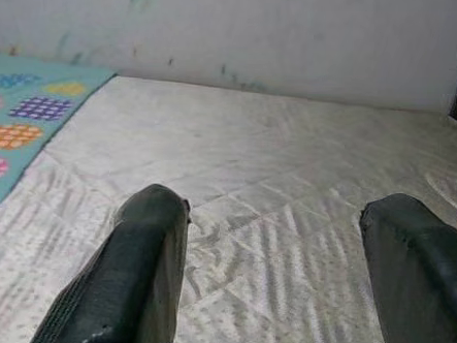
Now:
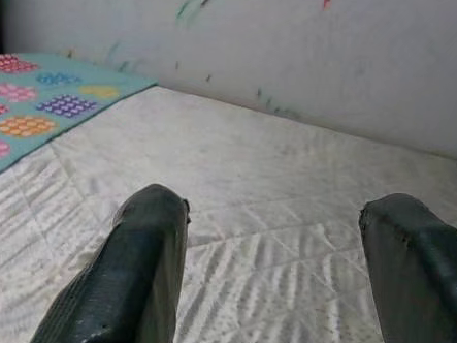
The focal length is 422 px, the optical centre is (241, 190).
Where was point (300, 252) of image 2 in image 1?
[329, 216]
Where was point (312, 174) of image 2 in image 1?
[302, 142]
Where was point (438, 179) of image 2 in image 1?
[406, 130]
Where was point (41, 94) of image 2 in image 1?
[6, 99]
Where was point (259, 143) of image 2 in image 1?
[242, 120]
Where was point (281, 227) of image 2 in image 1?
[302, 196]
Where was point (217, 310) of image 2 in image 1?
[288, 281]
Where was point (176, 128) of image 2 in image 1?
[160, 116]
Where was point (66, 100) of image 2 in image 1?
[36, 102]
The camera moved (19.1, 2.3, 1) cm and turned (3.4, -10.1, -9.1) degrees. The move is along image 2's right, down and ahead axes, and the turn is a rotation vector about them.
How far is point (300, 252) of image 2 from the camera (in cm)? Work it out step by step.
Match in image 1: (329, 216)
Lens distortion: small
Without the rotation = (329, 216) rotated by (-3.4, 10.1, 9.1) degrees = (403, 264)
Parallax in x = 403 - 300 = 103 px
Pixels from centre = 403 - 241 = 162 px
Depth = (focal length · move right - pixels from centre · move ahead) / parallax = (422 · 19.1 - 162 · 1) / 103 = (8060.2 - 162) / 103 = 7898.2 / 103 = 76.7 cm
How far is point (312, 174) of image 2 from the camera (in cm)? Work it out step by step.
Match in image 1: (302, 142)
Lens distortion: small
Without the rotation = (302, 142) rotated by (-3.4, 10.1, 9.1) degrees = (385, 182)
Parallax in x = 385 - 312 = 73 px
Pixels from centre = 385 - 241 = 144 px
Depth = (focal length · move right - pixels from centre · move ahead) / parallax = (422 · 19.1 - 144 · 1) / 73 = (8060.2 - 144) / 73 = 7916.2 / 73 = 108.4 cm
